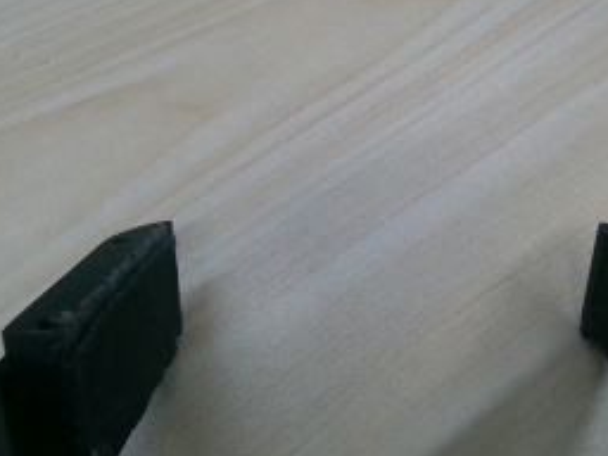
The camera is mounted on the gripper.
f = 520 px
<question>Depth of the spot at pixel (554, 167) from the viewer (inches)? Tell me briefly.</question>
<answer>Roughly 4.8 inches from the viewpoint.</answer>
<question>Guess how far the spot at pixel (409, 281) is from the lens. Use inches. Tell me briefly.</question>
<answer>Its depth is about 4.4 inches.</answer>
<question>What depth would a depth sensor at the camera report for the spot at pixel (471, 321) (inches)? Tell me briefly.</question>
<answer>I'd estimate 4.2 inches.</answer>
